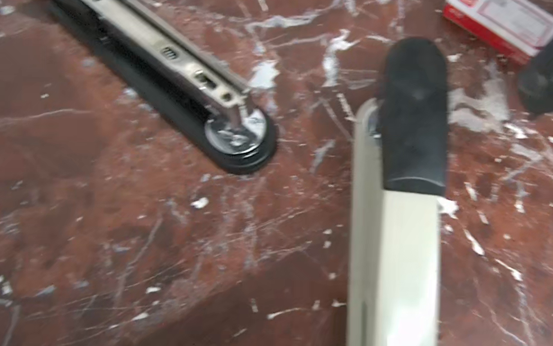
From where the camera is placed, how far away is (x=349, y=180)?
0.197 meters

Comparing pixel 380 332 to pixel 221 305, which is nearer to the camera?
pixel 380 332

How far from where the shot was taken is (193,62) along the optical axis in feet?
0.639

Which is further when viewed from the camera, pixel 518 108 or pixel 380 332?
pixel 518 108

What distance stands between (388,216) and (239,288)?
80 mm

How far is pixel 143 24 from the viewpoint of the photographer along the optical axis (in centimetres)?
20.6

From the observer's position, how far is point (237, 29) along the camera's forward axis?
0.786 feet

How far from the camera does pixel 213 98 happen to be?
184 mm

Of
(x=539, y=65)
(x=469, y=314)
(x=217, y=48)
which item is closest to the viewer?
(x=539, y=65)

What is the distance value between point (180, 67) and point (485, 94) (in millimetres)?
173

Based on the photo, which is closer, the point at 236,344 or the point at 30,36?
the point at 236,344

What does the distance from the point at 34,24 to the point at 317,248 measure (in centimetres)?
20.0

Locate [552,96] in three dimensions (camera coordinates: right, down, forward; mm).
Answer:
(107, -28, 131)

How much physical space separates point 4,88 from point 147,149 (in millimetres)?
83

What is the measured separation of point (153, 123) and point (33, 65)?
0.241ft

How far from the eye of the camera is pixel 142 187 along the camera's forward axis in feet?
0.666

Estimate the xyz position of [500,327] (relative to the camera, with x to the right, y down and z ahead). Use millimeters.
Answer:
(108, 70, 164)

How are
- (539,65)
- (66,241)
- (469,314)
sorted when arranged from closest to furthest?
1. (539,65)
2. (469,314)
3. (66,241)

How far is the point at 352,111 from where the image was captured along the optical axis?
0.214 meters

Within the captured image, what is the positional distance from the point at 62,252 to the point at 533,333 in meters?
0.224

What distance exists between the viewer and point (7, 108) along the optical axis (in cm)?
22.4

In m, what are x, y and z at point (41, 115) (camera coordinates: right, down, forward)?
(-0.117, -0.027, 0.221)

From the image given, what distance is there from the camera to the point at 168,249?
0.623 ft
